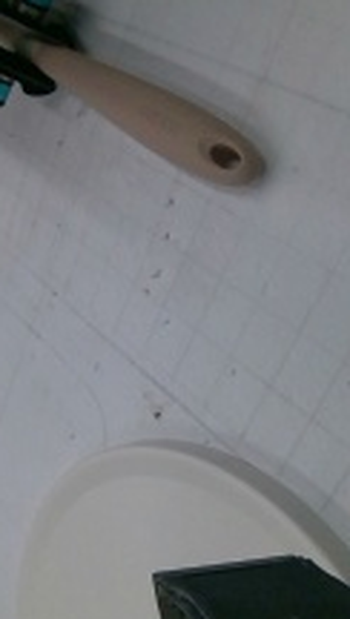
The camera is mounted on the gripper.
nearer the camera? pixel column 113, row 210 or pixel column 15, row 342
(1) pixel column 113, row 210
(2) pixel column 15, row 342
(1) pixel column 113, row 210
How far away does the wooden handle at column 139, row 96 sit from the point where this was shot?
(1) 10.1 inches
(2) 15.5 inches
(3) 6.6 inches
(1) 10.1 inches
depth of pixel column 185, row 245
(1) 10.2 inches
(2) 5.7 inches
(1) 10.2 inches
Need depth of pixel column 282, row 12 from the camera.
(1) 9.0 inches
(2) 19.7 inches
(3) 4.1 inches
(1) 9.0 inches
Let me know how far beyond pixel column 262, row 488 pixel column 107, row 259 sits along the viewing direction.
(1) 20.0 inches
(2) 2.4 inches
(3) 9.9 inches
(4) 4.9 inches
(2) 2.4 inches
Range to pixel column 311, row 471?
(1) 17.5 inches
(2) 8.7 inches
(2) 8.7 inches
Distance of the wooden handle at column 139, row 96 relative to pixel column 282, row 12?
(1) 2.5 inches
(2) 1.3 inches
(1) 2.5 inches
